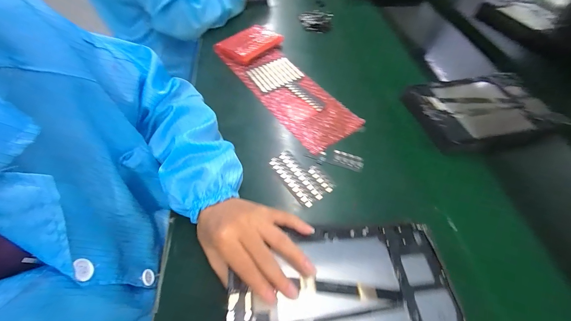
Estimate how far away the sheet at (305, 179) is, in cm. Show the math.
Edges: (281, 152), (320, 200)
Real size ≈ 9.7 cm
Apparent size = √((320 − 281)² + (200 − 152)²) = 62 px
Focal length ≈ 240 px
Distance = focal length × real size / apparent size = 240 × 9.7 / 62 = 37.5 cm
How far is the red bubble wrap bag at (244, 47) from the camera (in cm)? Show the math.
Edges: (214, 48), (283, 37)
Real size ≈ 16.6 cm
Apparent size = √((283 − 214)² + (48 − 37)²) = 70 px
Distance = focal length × real size / apparent size = 240 × 16.6 / 70 = 56.9 cm
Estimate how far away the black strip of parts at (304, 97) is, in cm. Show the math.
Edges: (286, 83), (322, 110)
Real size ≈ 8.8 cm
Apparent size = √((322 − 286)² + (110 − 83)²) = 45 px
Distance = focal length × real size / apparent size = 240 × 8.8 / 45 = 46.9 cm
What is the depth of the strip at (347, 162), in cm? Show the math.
Edges: (332, 156), (363, 165)
Real size ≈ 5.4 cm
Apparent size = √((363 − 332)² + (165 − 156)²) = 32 px
Distance = focal length × real size / apparent size = 240 × 5.4 / 32 = 40.5 cm
